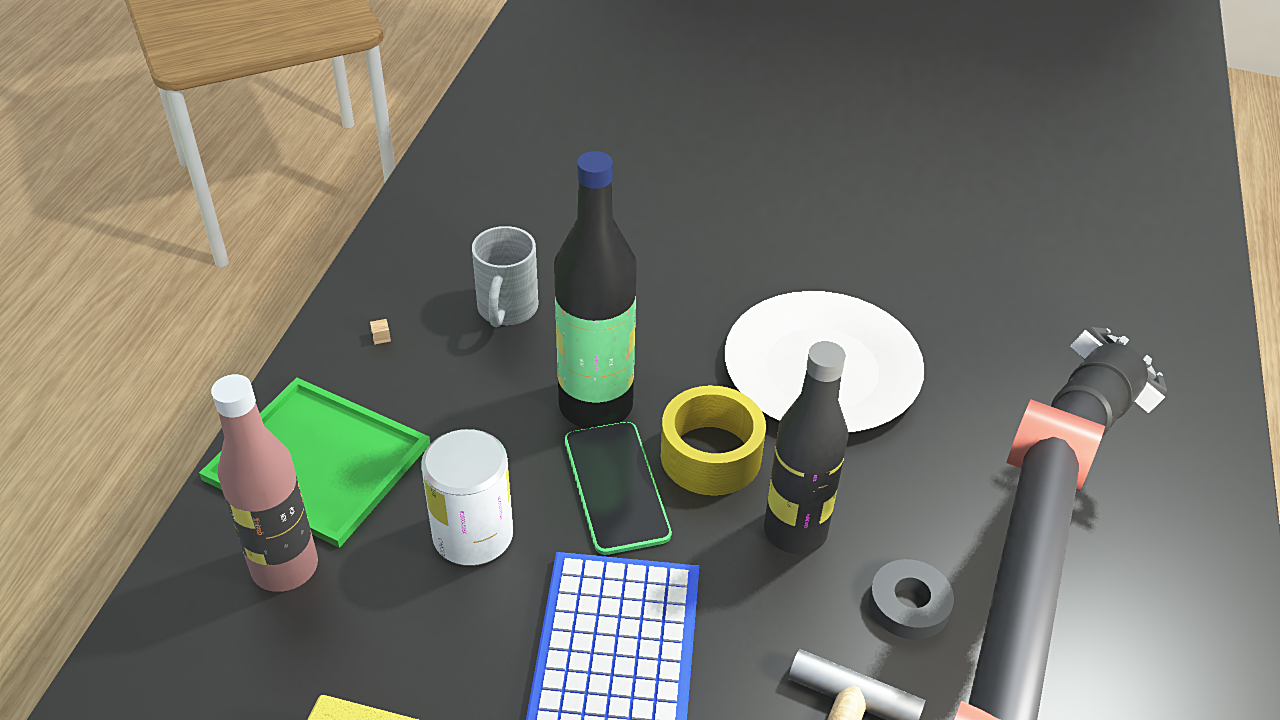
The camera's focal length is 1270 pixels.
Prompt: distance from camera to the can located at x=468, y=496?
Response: approx. 1077 millimetres

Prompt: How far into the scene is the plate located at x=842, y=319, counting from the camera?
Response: approx. 1378 millimetres

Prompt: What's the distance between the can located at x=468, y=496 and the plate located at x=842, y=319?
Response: approx. 499 millimetres

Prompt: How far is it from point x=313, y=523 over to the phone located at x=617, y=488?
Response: approx. 283 millimetres

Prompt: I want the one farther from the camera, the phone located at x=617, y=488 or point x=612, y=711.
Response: the phone located at x=617, y=488

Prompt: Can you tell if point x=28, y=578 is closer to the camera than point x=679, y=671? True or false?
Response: false

